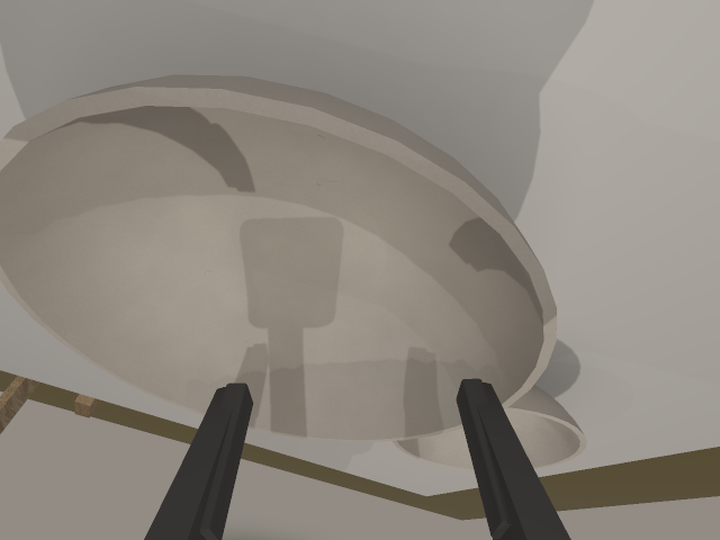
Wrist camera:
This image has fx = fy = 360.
Point (306, 52) or the bowl seen at (270, 257), farther from camera?

bowl seen at (270, 257)

Point (363, 8) or point (632, 234), farther from camera?

point (632, 234)

Point (213, 342) or point (126, 182), farther from camera?

point (213, 342)

How far back from the lens is point (567, 144), in inches?

4.3

